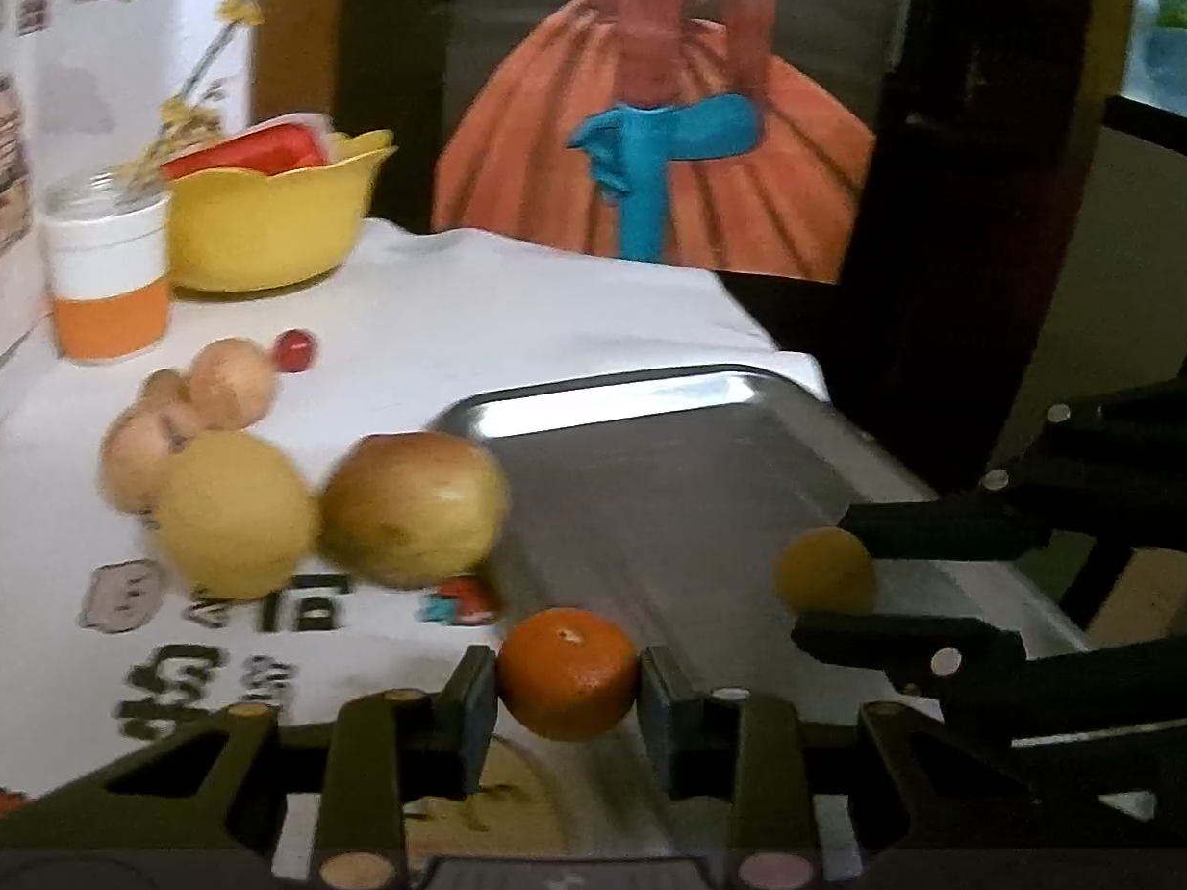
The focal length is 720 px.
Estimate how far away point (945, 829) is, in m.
0.06
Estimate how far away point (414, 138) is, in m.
0.76
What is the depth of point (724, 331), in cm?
50.2
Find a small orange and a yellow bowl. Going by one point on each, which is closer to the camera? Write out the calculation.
Small orange: pixel (568, 669), depth ~ 15.1 cm
Yellow bowl: pixel (247, 231), depth ~ 40.3 cm
Comparison: 15.1 < 40.3
Closer: small orange
